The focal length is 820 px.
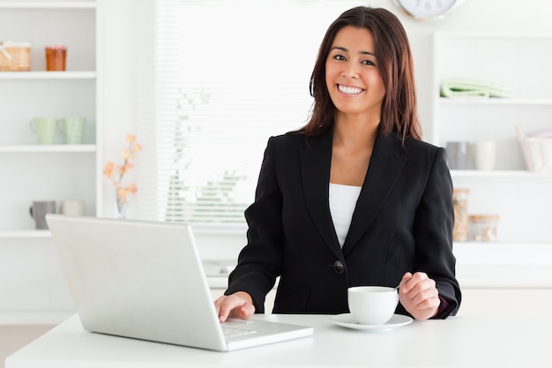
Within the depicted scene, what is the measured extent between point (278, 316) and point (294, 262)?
0.28 metres

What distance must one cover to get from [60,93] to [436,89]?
179 centimetres

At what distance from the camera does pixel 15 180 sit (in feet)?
13.1

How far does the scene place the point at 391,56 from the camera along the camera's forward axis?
75.9 inches

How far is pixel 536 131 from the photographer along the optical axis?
3.97 meters

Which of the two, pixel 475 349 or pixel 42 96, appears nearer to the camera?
pixel 475 349

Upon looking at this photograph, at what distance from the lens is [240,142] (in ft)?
13.2

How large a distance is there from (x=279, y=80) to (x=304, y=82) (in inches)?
4.8

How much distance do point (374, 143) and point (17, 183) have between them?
2.50m

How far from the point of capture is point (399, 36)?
1.95 meters

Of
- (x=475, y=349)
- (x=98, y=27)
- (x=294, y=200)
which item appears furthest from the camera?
(x=98, y=27)

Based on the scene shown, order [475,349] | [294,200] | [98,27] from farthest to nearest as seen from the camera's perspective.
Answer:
[98,27]
[294,200]
[475,349]

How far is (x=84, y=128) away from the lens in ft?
12.7

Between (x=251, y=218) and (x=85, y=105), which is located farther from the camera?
(x=85, y=105)

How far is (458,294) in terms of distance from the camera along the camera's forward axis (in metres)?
1.79

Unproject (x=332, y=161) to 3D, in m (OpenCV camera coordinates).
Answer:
(0.14, -0.05, 2.01)

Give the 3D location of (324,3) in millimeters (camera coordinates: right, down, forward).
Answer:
(238, -879, 3979)

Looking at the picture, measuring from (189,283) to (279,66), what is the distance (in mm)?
2824

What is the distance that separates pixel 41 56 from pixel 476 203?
2.23 metres

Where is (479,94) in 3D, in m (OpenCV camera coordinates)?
(0.95, -0.41, 3.81)

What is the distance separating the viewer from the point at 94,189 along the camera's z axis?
3.95m

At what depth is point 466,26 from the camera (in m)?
3.96

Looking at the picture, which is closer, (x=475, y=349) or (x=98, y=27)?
(x=475, y=349)
